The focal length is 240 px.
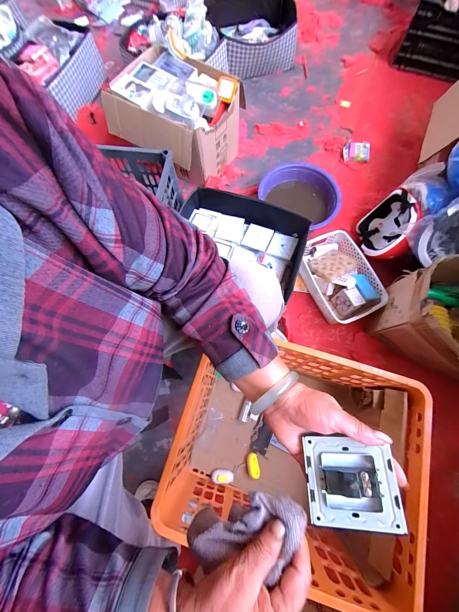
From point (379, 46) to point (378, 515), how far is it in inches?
81.95

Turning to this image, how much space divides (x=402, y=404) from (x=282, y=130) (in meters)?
1.215

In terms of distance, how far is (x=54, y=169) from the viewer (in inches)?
6.14

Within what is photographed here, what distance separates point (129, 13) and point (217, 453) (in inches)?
108.02

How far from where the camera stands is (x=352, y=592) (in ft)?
1.376

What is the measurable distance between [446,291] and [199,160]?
35.94 inches

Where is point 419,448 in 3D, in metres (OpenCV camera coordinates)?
(0.366, 0.276, 0.472)

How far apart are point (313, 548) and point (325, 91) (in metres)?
1.737

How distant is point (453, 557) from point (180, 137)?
1.432 m

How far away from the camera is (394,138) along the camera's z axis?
1.111m

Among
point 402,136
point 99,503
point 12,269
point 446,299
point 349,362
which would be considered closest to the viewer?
point 12,269

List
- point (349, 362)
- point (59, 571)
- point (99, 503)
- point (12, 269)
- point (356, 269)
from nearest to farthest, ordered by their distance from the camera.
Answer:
1. point (12, 269)
2. point (59, 571)
3. point (99, 503)
4. point (349, 362)
5. point (356, 269)

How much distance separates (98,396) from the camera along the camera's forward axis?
0.794 feet

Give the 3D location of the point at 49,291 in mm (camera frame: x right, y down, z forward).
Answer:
(-133, -11, 180)

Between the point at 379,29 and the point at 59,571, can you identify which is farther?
the point at 379,29

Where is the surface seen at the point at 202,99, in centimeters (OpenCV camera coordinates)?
(-9.1, -68.9, 81.7)

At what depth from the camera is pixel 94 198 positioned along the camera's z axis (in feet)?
0.562

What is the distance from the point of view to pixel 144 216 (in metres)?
0.230

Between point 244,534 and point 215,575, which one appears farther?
point 244,534

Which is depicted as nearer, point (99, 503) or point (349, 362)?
point (99, 503)

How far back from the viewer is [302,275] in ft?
2.826

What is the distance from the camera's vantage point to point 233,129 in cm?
97.2

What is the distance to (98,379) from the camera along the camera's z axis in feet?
0.759
